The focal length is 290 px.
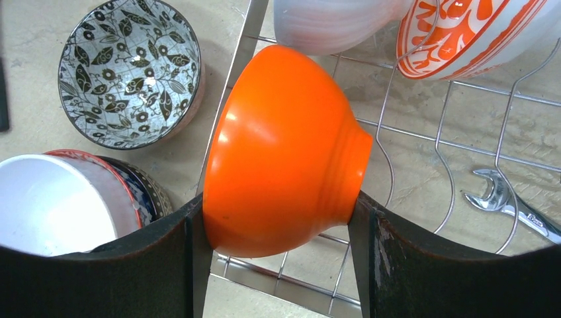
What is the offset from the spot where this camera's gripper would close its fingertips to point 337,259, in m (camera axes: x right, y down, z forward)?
(0.044, 0.064, 0.088)

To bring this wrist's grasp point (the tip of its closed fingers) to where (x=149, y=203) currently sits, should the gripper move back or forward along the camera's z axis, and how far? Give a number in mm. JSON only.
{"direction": "forward", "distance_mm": 43}

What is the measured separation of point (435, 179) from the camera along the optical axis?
0.230 metres

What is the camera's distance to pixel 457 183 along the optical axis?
228 mm

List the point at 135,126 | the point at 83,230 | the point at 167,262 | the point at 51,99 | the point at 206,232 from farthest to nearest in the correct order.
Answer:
the point at 51,99 > the point at 135,126 > the point at 83,230 > the point at 206,232 > the point at 167,262

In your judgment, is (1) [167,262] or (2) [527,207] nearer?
(1) [167,262]

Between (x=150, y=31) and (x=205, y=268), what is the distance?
0.703 ft

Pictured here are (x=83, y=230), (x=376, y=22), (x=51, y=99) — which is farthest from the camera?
(x=51, y=99)

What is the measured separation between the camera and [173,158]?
0.263m

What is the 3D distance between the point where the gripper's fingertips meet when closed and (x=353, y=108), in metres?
0.126

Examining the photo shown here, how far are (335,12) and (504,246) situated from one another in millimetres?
215

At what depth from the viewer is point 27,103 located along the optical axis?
0.290m

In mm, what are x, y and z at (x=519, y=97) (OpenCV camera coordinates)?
(185, -52, 225)

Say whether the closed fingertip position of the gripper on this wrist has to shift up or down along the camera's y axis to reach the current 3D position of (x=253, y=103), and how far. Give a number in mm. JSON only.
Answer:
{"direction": "up", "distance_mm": 38}

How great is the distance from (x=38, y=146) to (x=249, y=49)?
0.234 meters

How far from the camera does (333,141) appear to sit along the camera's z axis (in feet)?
0.380

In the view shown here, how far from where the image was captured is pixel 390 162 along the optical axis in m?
0.236

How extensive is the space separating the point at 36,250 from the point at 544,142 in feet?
1.292

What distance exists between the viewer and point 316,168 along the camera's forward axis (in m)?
0.112

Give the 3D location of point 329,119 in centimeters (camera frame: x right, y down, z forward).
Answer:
(1.8, -1.8, 11.6)

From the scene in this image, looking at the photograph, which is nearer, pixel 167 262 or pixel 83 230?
pixel 167 262

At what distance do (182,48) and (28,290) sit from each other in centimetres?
23.8

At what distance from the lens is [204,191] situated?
11.0 cm

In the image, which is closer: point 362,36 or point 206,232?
point 206,232

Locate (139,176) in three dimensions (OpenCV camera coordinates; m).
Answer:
(-0.104, 0.009, 0.203)

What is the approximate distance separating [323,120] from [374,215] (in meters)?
0.041

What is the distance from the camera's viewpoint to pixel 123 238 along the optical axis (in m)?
0.081
